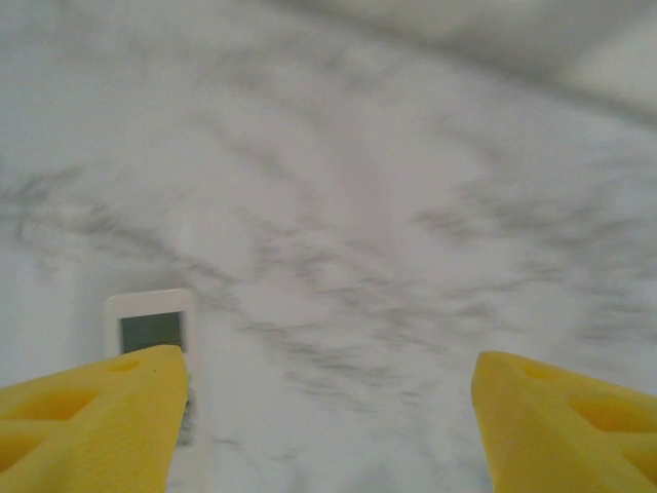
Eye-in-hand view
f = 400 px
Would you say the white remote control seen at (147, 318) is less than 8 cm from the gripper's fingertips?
No
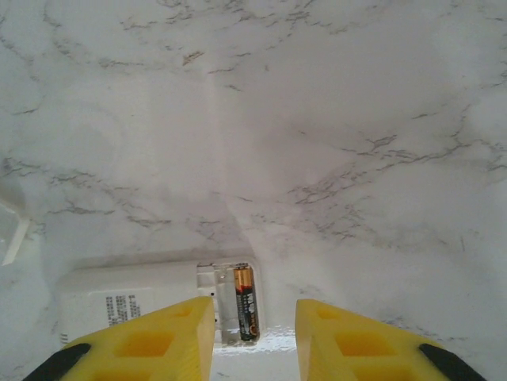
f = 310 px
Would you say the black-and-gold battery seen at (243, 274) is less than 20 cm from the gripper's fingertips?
Yes
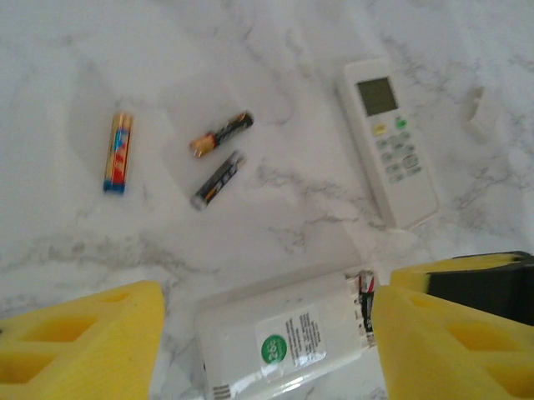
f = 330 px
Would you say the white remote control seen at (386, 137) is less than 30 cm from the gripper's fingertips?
Yes
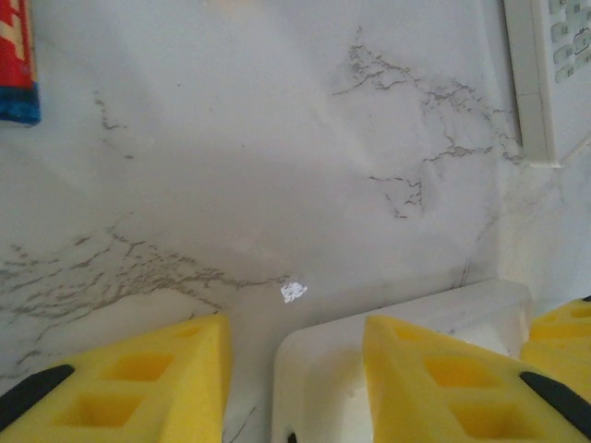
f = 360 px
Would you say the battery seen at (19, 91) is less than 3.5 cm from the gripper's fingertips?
No
